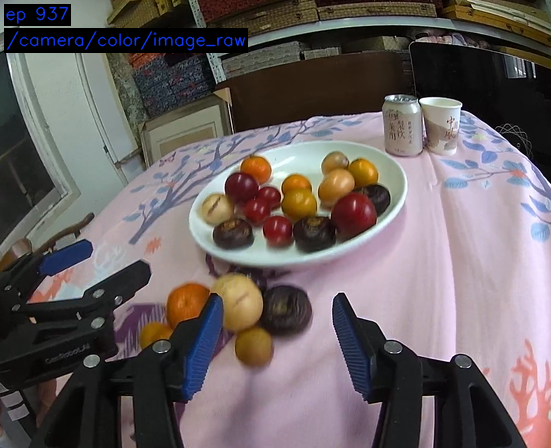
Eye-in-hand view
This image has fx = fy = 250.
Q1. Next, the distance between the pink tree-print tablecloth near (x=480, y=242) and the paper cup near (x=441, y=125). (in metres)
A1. about 0.212m

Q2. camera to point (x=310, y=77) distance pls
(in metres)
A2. about 0.987m

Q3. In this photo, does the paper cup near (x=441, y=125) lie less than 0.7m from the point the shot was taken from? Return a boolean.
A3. true

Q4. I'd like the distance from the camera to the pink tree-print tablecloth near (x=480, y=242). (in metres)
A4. about 0.178m

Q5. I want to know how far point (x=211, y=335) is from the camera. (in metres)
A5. about 0.099m

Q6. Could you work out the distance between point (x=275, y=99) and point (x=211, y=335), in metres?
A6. about 1.176m

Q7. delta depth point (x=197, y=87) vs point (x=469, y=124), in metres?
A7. about 0.850m

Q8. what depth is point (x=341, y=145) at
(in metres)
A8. about 0.355m

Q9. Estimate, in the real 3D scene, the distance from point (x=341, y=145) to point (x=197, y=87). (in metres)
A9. about 1.222m

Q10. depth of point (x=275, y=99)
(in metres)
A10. about 1.085m

